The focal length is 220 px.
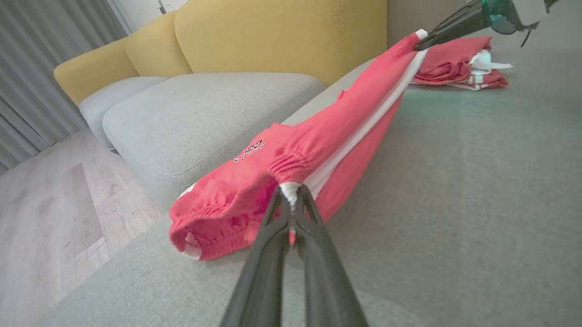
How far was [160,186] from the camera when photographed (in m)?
0.495

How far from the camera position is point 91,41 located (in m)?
2.403

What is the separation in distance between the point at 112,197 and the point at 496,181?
1435 millimetres

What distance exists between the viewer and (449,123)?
0.269m

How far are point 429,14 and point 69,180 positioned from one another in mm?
2183

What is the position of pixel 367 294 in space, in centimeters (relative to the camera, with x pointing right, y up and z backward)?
(5.4, -8.6, -15.5)

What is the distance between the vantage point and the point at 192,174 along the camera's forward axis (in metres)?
0.466

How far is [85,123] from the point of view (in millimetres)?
2556

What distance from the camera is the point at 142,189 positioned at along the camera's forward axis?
42.87 inches

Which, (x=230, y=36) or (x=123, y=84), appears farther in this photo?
(x=123, y=84)

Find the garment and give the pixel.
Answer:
(318, 150)

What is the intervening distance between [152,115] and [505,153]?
0.860 m

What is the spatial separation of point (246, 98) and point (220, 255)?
50.2 centimetres

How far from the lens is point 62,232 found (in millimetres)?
1005

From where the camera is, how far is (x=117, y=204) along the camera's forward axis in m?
1.056

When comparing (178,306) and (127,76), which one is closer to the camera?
(178,306)

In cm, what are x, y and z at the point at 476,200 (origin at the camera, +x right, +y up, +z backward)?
(16.0, -2.4, -18.6)

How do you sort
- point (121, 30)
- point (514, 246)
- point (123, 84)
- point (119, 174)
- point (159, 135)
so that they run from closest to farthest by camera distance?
point (514, 246), point (159, 135), point (119, 174), point (123, 84), point (121, 30)
